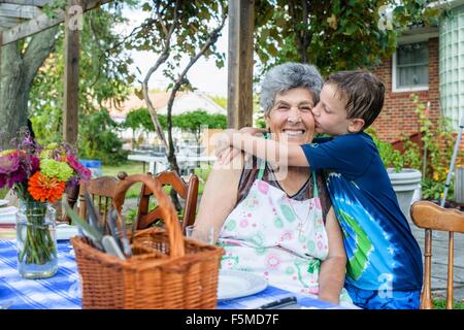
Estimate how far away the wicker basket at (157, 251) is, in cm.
103.0
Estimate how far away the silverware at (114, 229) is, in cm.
110.3
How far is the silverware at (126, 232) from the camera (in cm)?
106.0
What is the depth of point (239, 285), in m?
1.450
